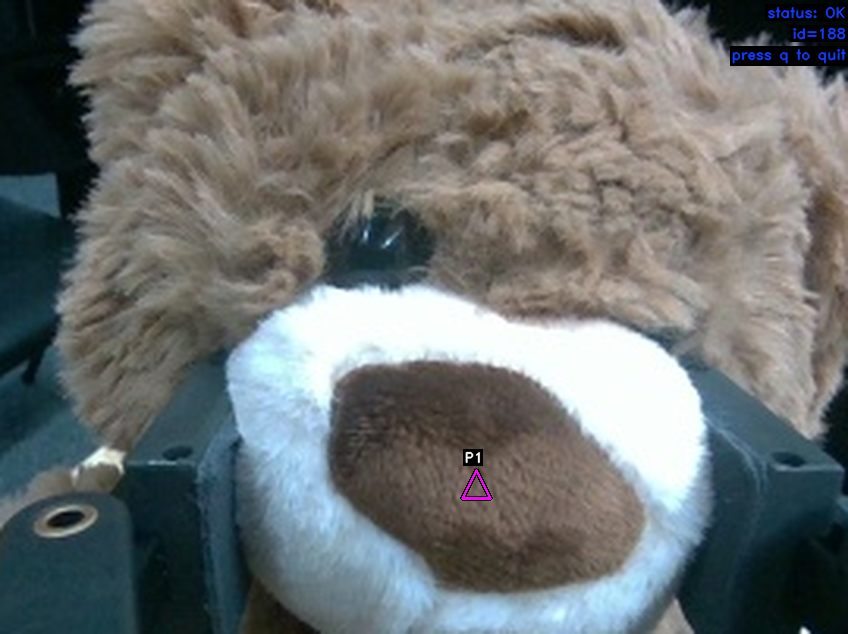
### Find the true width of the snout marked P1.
1.4 in.

